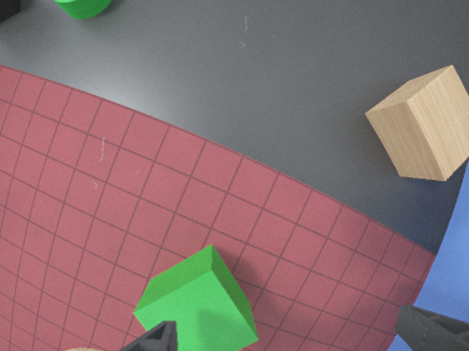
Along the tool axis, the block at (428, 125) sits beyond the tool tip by 19 mm.
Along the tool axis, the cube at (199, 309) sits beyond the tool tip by 22 mm.
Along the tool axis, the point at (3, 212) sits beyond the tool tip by 65 mm.
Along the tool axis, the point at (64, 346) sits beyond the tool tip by 66 mm.
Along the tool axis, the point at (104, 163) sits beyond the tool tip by 65 mm.
